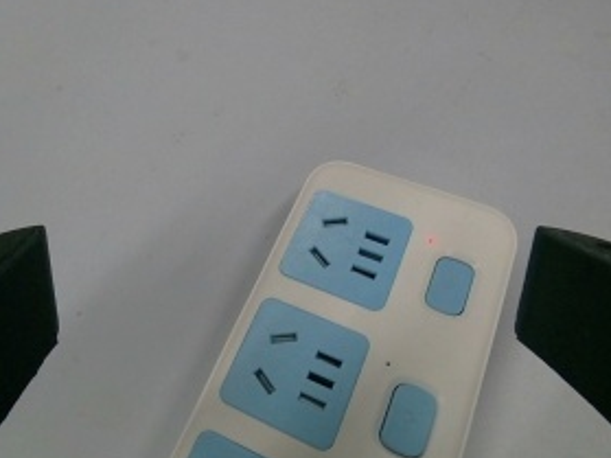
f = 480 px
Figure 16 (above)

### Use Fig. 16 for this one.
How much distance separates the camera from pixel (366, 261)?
15.2 centimeters

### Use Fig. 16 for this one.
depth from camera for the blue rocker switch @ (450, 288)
14.9 centimeters

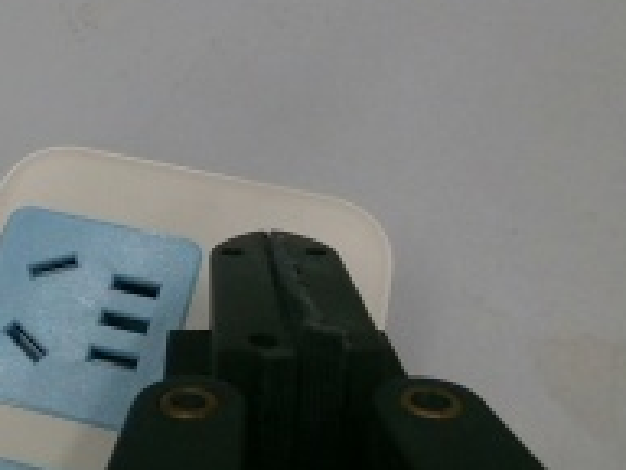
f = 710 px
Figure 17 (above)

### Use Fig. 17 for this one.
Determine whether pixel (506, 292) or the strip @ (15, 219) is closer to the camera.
The strip @ (15, 219)

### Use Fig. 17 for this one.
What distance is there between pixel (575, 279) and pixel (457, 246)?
2.4 centimeters

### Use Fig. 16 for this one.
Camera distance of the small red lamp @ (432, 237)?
15.6 centimeters

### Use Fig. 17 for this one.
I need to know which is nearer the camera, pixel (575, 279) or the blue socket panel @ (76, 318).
The blue socket panel @ (76, 318)

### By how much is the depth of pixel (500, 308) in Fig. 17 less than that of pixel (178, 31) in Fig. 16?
9.2 centimeters

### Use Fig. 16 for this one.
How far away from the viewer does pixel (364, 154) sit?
20.3 centimeters

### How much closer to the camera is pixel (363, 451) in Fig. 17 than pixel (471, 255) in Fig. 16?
7.8 centimeters

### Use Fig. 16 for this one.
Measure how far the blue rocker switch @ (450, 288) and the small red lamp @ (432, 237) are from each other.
1.7 centimeters

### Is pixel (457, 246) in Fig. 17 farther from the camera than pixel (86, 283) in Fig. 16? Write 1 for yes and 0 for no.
0

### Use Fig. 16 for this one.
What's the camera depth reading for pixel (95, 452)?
15.0 centimeters

